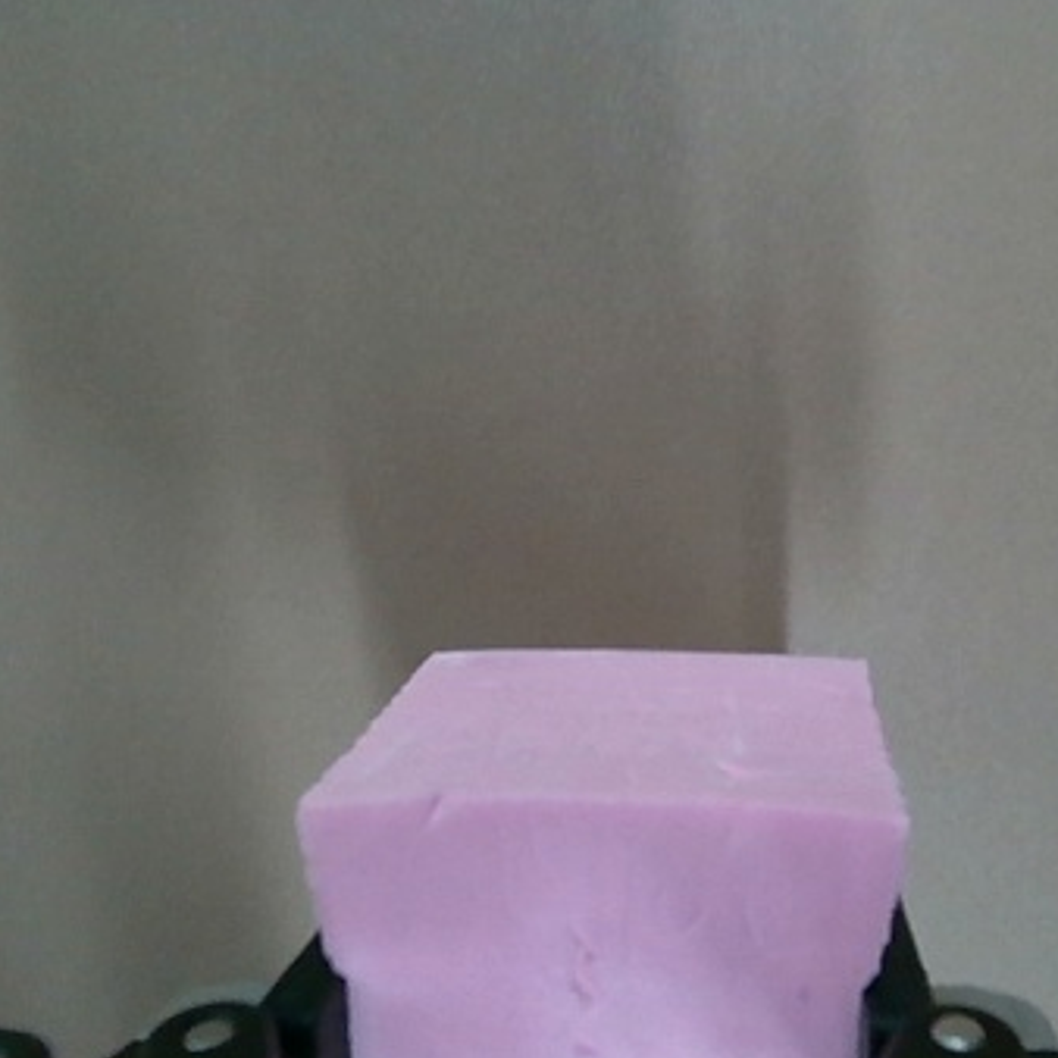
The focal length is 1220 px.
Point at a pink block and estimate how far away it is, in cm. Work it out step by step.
Position in the image: (605, 871)
Opposite edges: (327, 948), (881, 948)
Apparent span = 881 - 327 = 554 px
Real span ~ 5.8 cm
Depth = focal length * real span / apparent span = 1220 * 5.8 / 554 = 12.8 cm
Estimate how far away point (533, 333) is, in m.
0.21
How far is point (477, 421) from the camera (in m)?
0.21
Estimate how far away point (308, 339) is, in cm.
20.8
